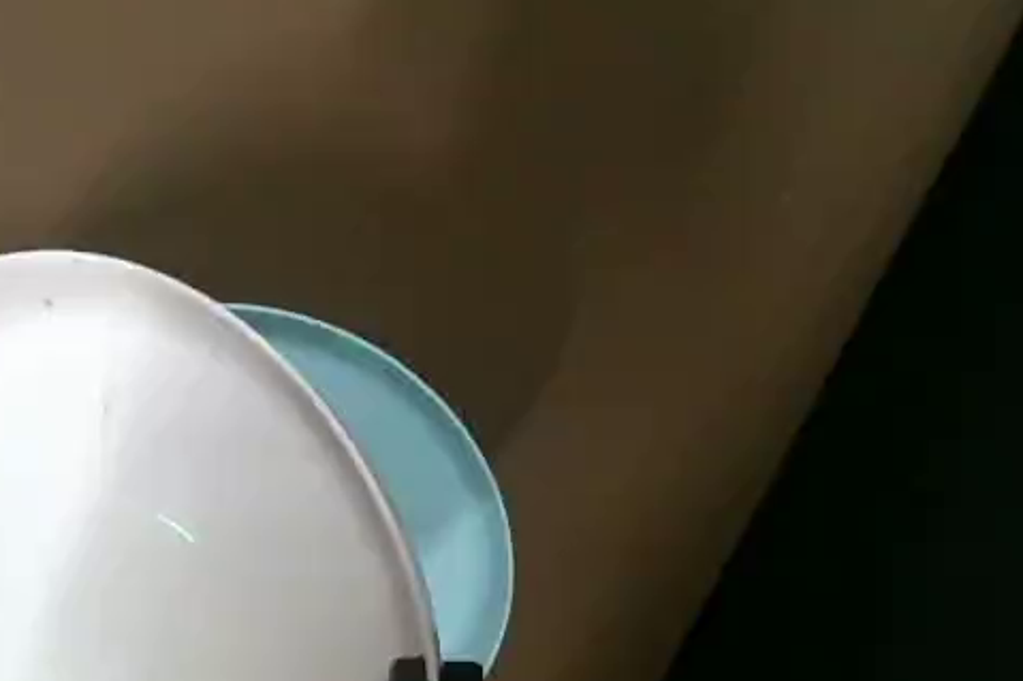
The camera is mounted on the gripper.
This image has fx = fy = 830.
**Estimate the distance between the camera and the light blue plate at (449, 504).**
28.4 cm.

